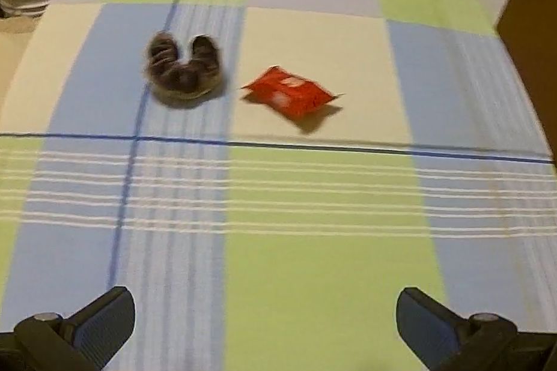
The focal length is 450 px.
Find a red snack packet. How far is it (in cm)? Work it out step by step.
Pixel: (292, 94)
Endpoints: (256, 78), (320, 110)
Span in pixels = sqrt((320 - 256)^2 + (110 - 78)^2) = 72 px
Real span ≈ 5.5 cm
Distance = focal length * real span / span in pixels = 450 * 5.5 / 72 = 34.4 cm
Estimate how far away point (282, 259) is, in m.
0.287
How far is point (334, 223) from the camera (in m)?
0.305
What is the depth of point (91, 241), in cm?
28.0
